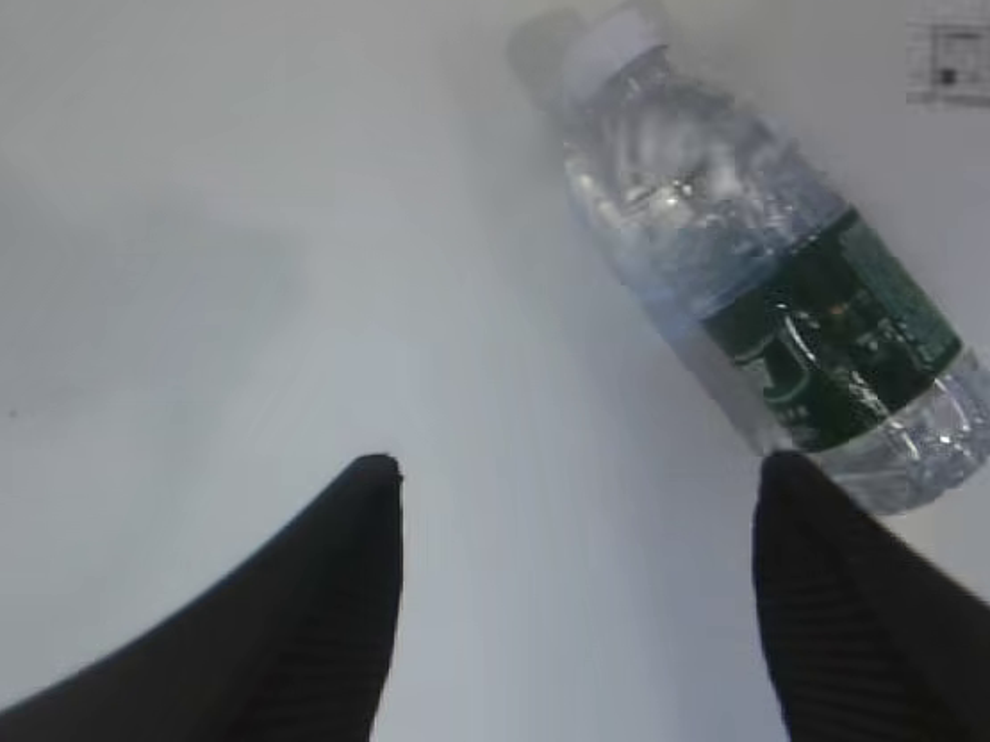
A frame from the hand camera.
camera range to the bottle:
25.5cm
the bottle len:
20.3cm
